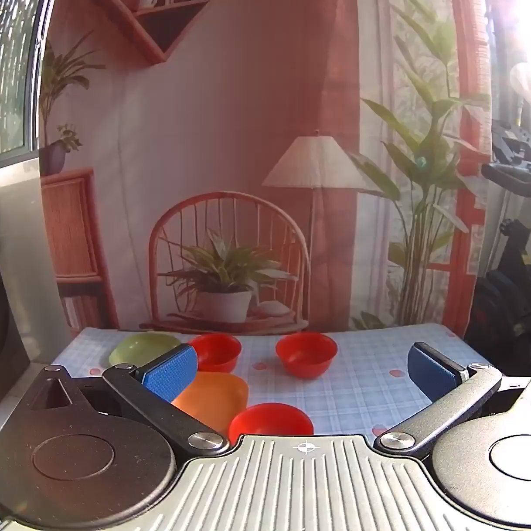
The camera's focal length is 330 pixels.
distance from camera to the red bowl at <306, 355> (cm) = 66.1
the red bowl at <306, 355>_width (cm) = 11.3
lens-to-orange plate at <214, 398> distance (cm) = 54.1
